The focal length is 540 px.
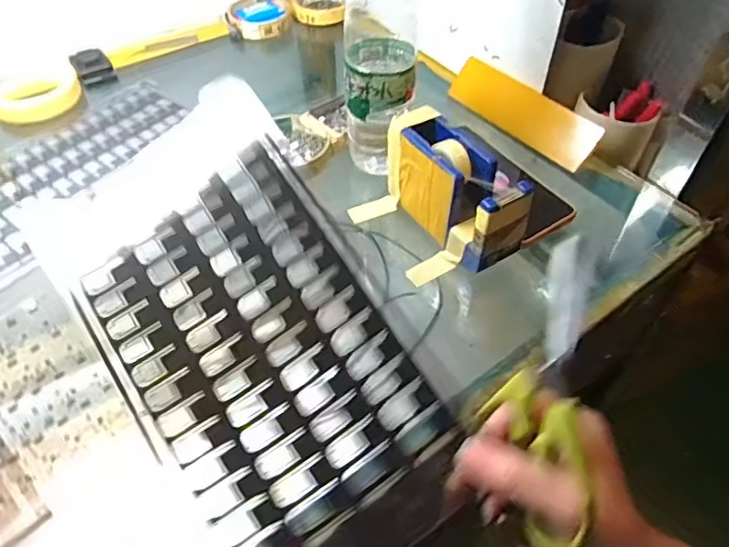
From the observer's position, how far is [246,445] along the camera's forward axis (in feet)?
0.998

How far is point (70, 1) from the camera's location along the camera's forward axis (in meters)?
0.754

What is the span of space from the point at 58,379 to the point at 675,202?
1.802 feet

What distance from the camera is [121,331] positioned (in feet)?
1.075

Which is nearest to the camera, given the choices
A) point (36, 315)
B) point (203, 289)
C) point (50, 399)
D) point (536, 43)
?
point (203, 289)

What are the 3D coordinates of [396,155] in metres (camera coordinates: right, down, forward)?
(0.029, -0.104, 0.476)

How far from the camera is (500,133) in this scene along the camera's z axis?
621 mm

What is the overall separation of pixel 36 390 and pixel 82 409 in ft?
0.131

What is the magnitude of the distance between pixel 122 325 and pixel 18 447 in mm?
121

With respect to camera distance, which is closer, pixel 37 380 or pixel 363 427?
pixel 363 427

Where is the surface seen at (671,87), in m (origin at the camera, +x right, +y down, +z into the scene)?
(0.329, -0.199, 0.562)

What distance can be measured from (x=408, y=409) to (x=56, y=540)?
0.220 metres

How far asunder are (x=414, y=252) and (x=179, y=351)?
406 mm

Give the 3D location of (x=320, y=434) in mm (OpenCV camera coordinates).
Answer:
(-24, 90, 304)

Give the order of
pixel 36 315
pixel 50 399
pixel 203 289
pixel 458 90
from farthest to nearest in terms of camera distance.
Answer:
pixel 458 90 > pixel 36 315 > pixel 50 399 > pixel 203 289

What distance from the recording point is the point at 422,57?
0.692 m

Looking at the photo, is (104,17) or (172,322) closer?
(172,322)

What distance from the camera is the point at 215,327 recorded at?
1.070 ft

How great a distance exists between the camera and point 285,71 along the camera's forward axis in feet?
3.078

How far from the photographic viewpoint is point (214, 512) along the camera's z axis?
288 millimetres

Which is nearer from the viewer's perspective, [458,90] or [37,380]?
[37,380]

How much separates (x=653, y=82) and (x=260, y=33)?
49.6 cm

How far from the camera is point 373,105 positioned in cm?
48.4
